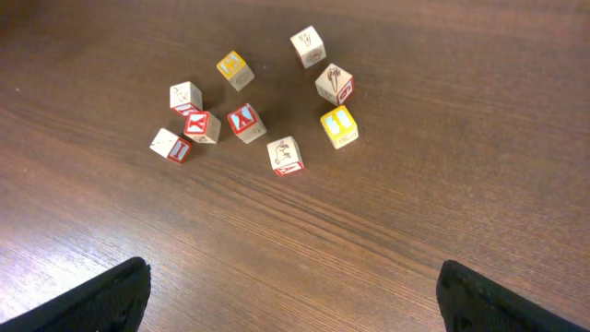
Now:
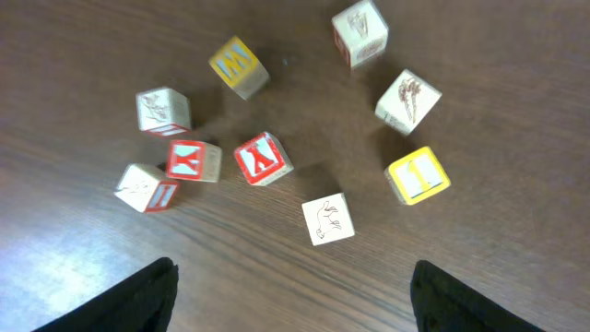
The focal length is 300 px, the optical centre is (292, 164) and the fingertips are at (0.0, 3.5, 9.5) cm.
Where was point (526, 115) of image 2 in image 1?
[412, 91]
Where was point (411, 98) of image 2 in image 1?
[335, 78]
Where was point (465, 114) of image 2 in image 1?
[375, 92]
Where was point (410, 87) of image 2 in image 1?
[334, 72]
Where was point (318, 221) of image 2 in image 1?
[276, 154]
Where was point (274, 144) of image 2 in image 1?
[252, 110]
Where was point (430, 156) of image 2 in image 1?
[345, 110]
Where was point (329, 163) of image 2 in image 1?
[290, 127]
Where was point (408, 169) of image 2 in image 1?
[332, 119]
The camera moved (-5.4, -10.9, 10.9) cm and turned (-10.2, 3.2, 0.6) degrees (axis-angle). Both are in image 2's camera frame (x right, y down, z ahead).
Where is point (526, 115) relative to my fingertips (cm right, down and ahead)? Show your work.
Match in image 1: (412, 91)
Lens distortion: small
With the camera's turn undone = (412, 91) rotated by (10.2, -3.2, -0.6) degrees = (399, 32)
Parallax in x = 399 - 526 = -127 px
Pixels from centre = 399 - 292 = 107 px
Depth = (focal length × move right - pixels from centre × move ahead) / parallax = (300 × (-5.4) - 107 × 10.9) / (-127) = (-1620 - 1166.3) / (-127) = -2786.3 / (-127) = 21.9 cm
Right of the camera ≈ 17.3 cm
Down from the camera ≈ -3.7 cm
Offset = (right, down, depth) - fingertips = (17.3, -3.7, 21.9) - (0.0, 3.5, 9.5) = (17.3, -7.2, 12.4) cm
Would closing now pinch that exact spot? no
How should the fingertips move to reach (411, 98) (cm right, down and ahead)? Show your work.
Match in image 1: (335, 78)
Lens distortion: small
With the camera's turn undone = (335, 78) rotated by (10.2, -3.2, -0.6) degrees = (319, 17)
Parallax in x = 319 - 411 = -92 px
Pixels from centre = 319 - 292 = 27 px
Depth = (focal length × move right - pixels from centre × move ahead) / parallax = (300 × (-5.4) - 27 × 10.9) / (-92) = (-1620 - 294.3) / (-92) = -1914.3 / (-92) = 20.8 cm
Right of the camera = (x - centre x) × depth / focal length = (411 - 292) × 20.8 / 300 = 8.3 cm
Down from the camera = (y - centre y) × depth / focal length = (98 - 164) × 20.8 / 300 = -4.6 cm
Offset = (right, down, depth) - fingertips = (8.3, -4.6, 20.8) - (0.0, 3.5, 9.5) = (8.3, -8.1, 11.3) cm
Would closing now pinch that exact spot? no
